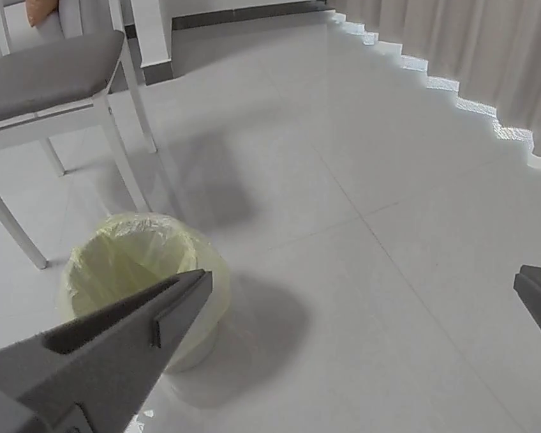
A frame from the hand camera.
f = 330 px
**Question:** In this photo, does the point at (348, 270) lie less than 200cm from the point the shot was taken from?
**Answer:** yes

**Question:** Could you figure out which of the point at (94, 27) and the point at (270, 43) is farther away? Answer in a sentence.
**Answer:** Out of the point at (94, 27) and the point at (270, 43), the one further from the camera is the point at (270, 43).

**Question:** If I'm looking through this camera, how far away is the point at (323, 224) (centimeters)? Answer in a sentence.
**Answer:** The point at (323, 224) sits 86.6cm from the camera.

